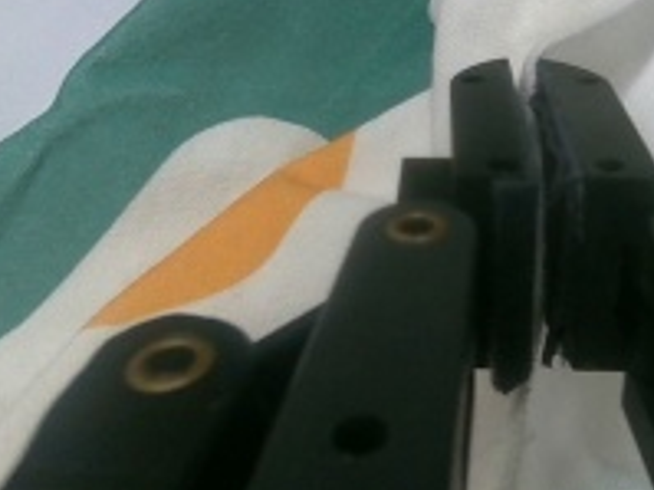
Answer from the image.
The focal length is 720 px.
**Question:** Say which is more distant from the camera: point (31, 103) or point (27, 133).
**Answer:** point (31, 103)

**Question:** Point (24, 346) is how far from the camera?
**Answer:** 0.161 m

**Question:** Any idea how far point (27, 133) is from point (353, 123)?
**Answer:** 0.068 m

